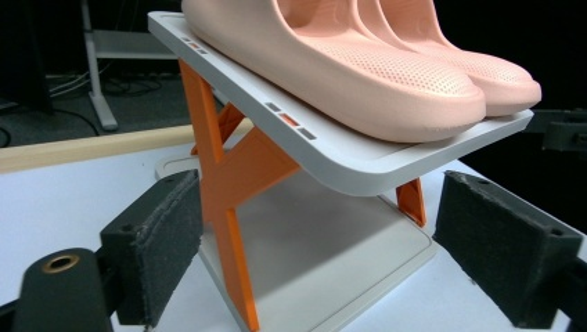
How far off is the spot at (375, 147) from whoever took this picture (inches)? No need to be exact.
6 in from the camera.

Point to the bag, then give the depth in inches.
This photo doesn't show any bag.

